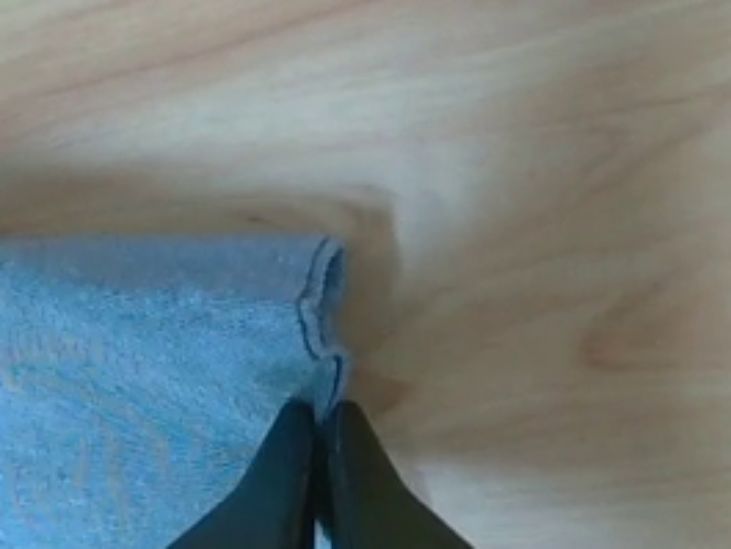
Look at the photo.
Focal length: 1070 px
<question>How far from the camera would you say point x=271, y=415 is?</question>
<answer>14.8 cm.</answer>
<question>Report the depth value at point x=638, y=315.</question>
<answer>13.5 cm.</answer>
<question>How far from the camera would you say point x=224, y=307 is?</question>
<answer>14.1 cm.</answer>
